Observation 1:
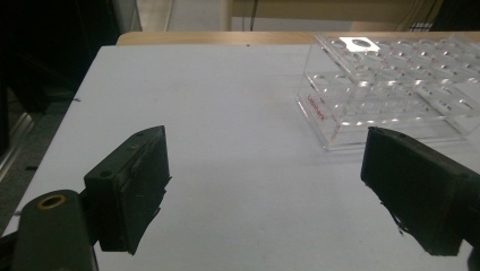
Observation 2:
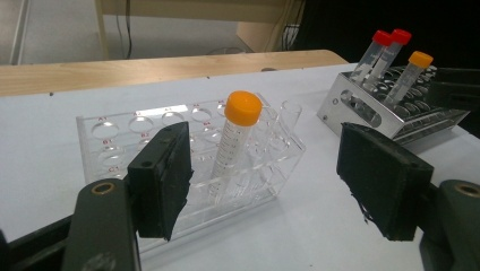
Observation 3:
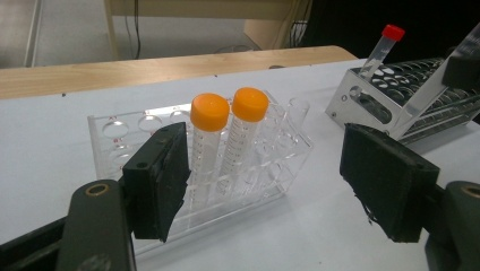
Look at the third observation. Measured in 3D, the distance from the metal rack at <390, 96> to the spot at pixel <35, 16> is 2417 mm.
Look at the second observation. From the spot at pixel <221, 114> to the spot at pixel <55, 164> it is 158 mm.
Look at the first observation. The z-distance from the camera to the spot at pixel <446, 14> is 1221 mm.
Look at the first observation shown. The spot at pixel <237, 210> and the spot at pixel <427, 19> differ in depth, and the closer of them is the spot at pixel <237, 210>.
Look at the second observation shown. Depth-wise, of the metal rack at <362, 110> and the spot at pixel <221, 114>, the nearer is the spot at pixel <221, 114>.
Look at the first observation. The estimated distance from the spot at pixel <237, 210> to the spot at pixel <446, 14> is 1617 mm.
